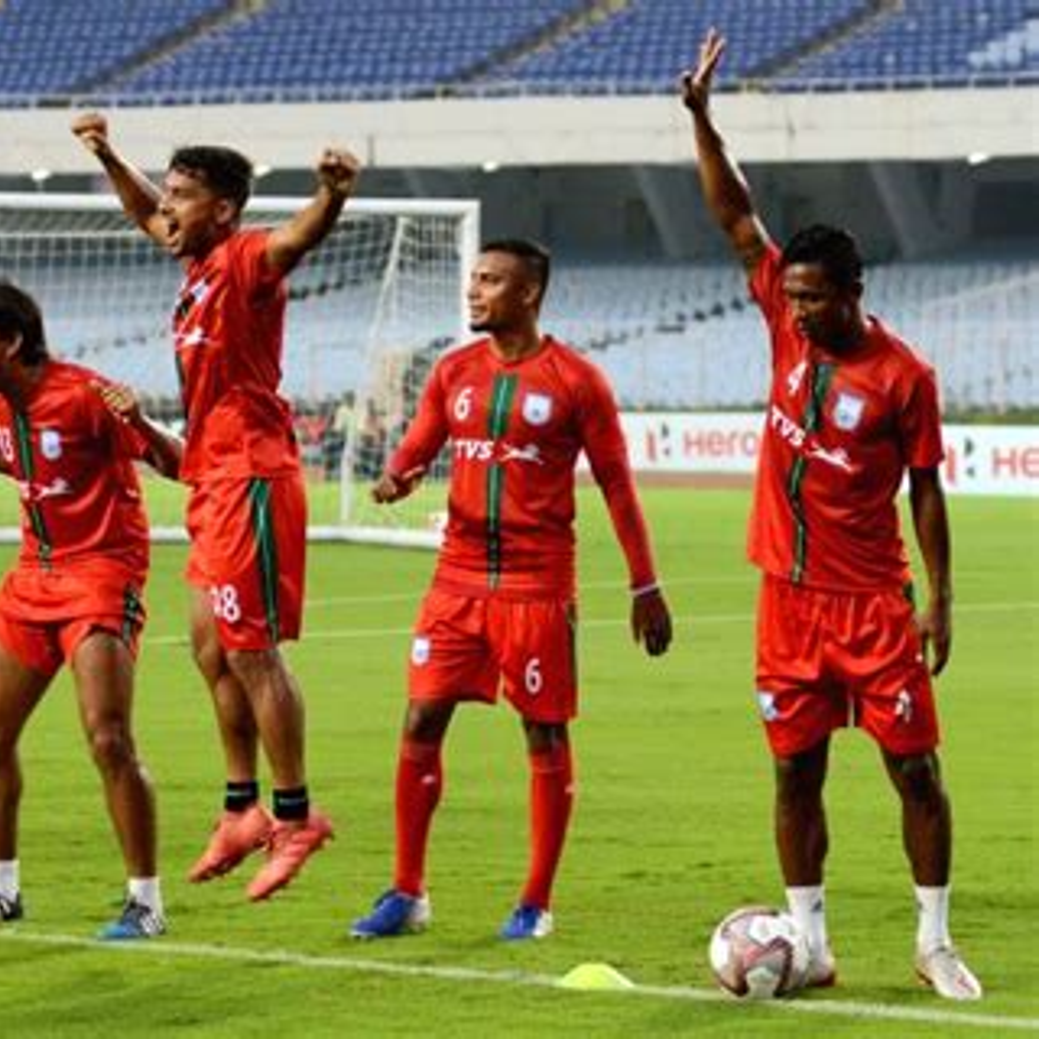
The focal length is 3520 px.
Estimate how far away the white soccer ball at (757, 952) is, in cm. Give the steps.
Edges: (707, 951), (807, 951)
Physical span ~ 26.5 cm
Span in pixels = 807 - 707 = 100 px
Depth = focal length * physical span / span in pixels = 3520 * 26.5 / 100 = 932.8 cm
